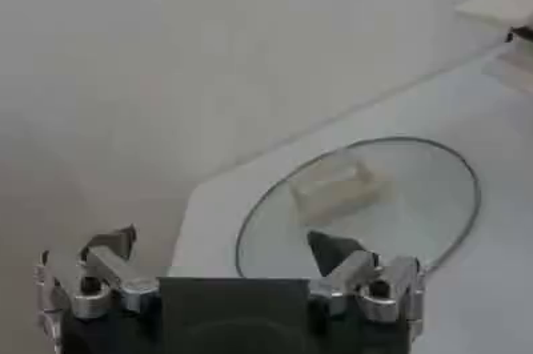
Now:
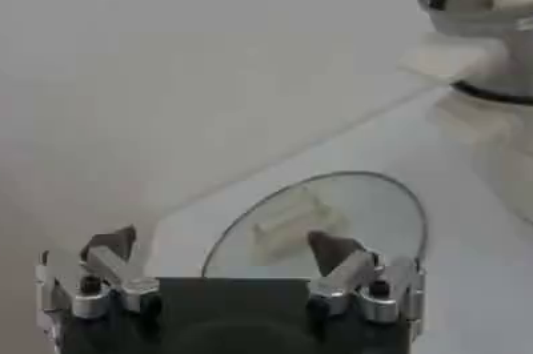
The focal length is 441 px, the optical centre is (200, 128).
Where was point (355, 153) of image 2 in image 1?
[399, 119]
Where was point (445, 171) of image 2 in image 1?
[501, 135]
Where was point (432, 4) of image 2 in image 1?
out of view
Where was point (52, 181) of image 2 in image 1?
[88, 147]
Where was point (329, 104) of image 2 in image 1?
[373, 68]
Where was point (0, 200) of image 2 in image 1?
[38, 165]
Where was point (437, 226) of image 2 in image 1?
[492, 192]
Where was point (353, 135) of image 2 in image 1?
[398, 100]
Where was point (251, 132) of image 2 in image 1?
[289, 98]
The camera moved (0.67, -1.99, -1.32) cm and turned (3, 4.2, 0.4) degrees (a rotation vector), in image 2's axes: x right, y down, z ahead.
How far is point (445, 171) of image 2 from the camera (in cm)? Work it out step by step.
Same point in image 1: (501, 135)
Lens distortion: small
Without the rotation = (501, 135) rotated by (-3, -4.2, -0.4) degrees = (456, 155)
Parallax in y = 155 - 171 = -16 px
Pixels from centre = 155 - 128 = 27 px
Depth = (focal length × move down - pixels from centre × move ahead) / parallax = (441 × (-1.99) - 27 × (-1.32)) / (-16) = (-877.59 - (-35.64)) / (-16) = -841.95 / (-16) = 52.6 cm
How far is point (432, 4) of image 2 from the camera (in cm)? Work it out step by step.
Same point in image 1: out of view, so can't triangulate
Depth by eye ≈ 39.1 cm
